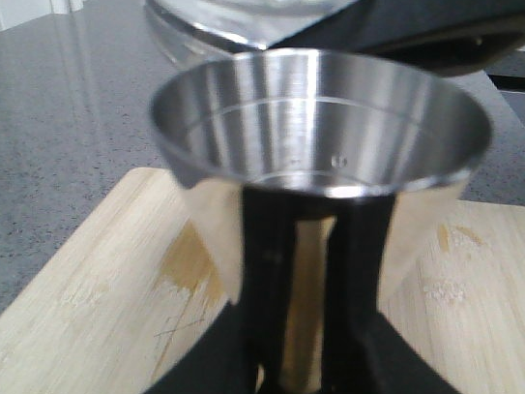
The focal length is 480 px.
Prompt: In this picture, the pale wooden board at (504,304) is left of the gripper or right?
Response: Right

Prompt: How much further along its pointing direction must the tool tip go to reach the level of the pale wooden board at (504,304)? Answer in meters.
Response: 0.085m

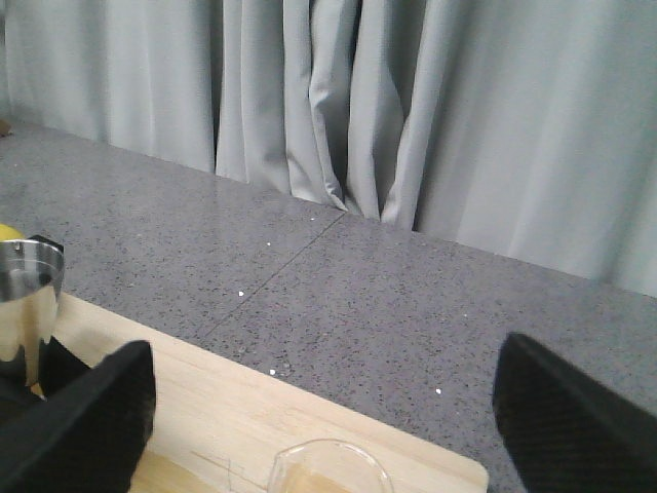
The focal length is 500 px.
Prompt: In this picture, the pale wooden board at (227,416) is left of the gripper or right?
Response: Left

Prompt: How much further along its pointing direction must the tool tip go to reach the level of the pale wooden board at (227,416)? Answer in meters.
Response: 0.141m

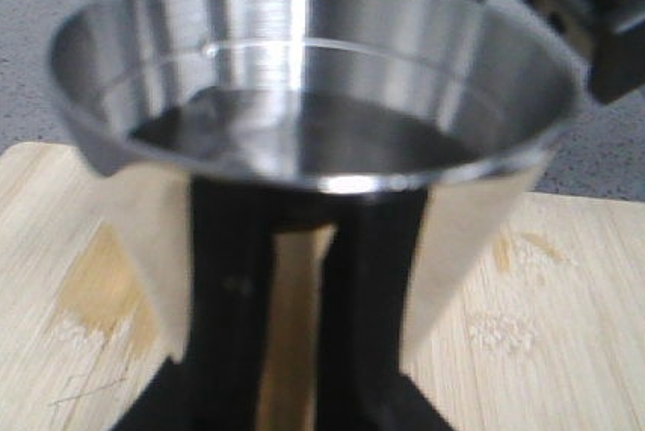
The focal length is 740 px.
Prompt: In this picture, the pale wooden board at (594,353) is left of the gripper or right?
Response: Right

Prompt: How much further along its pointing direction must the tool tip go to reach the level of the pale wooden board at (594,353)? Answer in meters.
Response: 0.086m

